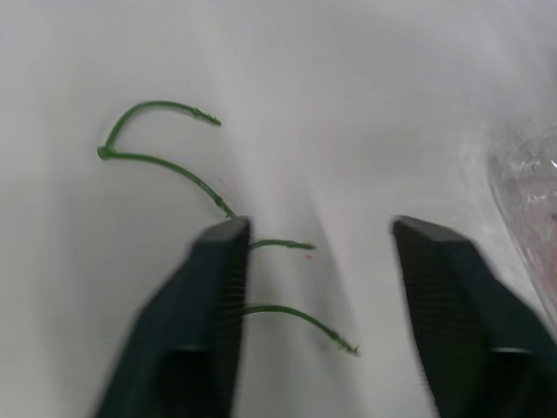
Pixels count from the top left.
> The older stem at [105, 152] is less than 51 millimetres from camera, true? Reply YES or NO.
NO.
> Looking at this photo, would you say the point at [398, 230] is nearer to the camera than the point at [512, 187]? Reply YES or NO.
YES.
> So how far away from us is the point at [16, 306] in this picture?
91 millimetres.
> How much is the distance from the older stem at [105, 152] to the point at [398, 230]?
85 millimetres.
